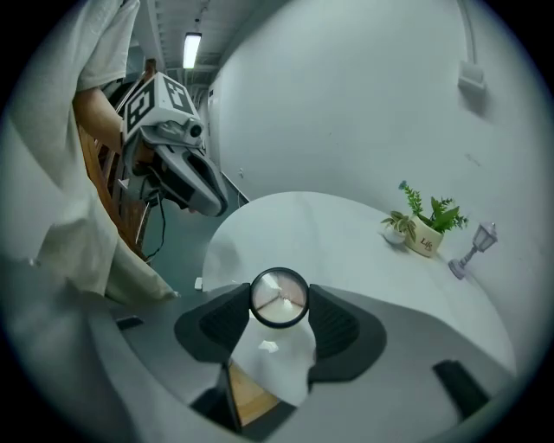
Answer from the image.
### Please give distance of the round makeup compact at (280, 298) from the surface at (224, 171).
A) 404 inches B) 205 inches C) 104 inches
C)

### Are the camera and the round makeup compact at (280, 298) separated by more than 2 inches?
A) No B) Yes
B)

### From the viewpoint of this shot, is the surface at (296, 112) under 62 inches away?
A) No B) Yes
B)

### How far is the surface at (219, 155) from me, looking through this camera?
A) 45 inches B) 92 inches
B)

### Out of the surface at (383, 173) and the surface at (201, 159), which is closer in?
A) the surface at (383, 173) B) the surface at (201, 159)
B)

